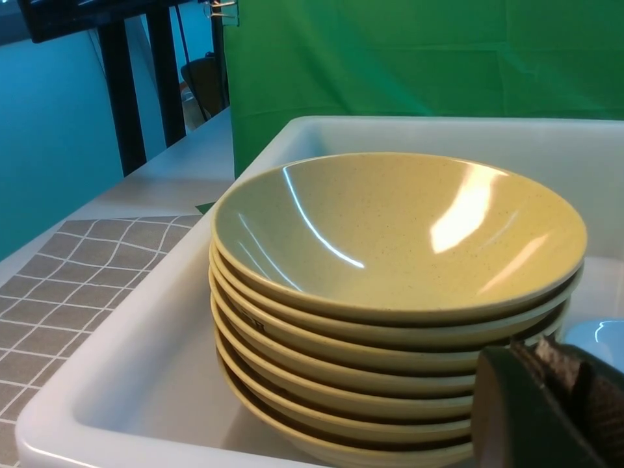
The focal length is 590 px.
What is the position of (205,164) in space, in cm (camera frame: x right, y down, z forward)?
(-18.5, -12.1, 102.3)

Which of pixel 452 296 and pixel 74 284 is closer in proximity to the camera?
pixel 452 296

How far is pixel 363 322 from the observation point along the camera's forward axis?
0.948 feet

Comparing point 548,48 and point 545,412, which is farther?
point 548,48

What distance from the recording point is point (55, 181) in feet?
6.929

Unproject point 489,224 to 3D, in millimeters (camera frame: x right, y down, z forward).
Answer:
(126, -7, 418)

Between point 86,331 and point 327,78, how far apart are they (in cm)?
39.9

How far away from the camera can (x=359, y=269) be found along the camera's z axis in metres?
0.443

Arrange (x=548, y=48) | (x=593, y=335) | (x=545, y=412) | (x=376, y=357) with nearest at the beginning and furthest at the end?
(x=545, y=412)
(x=376, y=357)
(x=593, y=335)
(x=548, y=48)

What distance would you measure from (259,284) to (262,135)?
0.494 metres

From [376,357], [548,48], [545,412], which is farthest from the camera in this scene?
[548,48]

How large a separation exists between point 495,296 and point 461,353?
10.0cm

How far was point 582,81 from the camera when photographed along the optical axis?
0.632 meters

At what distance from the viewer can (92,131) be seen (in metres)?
2.335

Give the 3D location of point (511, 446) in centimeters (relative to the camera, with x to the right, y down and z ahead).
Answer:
(2.9, 3.1, 8.7)

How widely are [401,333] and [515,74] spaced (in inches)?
18.25

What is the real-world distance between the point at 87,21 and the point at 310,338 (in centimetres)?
67.3

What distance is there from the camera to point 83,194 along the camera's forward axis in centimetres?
224.2

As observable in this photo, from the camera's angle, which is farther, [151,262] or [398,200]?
[151,262]

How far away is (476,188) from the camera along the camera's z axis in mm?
436

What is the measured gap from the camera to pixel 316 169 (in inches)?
18.32

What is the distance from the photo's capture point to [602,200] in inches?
25.07

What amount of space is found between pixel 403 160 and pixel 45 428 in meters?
0.317
